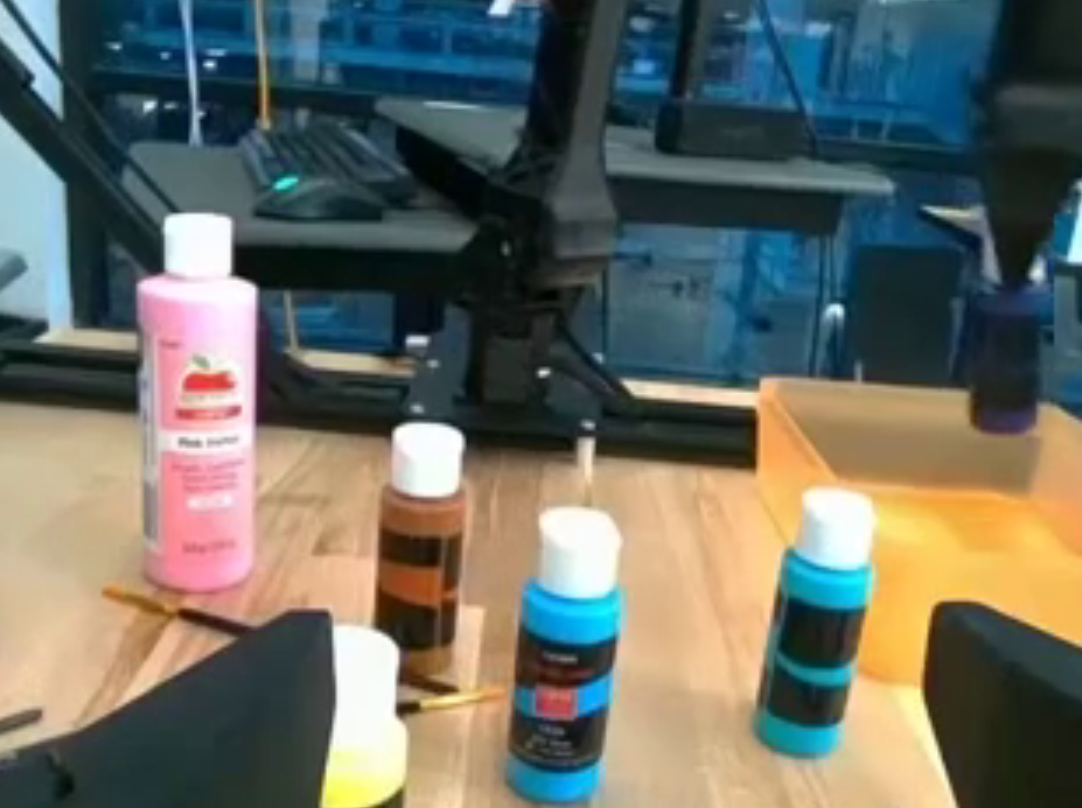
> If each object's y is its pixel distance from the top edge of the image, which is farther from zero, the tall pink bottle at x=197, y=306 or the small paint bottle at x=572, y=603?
the small paint bottle
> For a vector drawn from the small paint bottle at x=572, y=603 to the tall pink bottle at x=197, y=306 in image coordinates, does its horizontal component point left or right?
left
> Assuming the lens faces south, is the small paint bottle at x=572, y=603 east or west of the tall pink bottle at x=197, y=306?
west
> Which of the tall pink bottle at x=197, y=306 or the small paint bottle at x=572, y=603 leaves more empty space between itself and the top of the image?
the small paint bottle
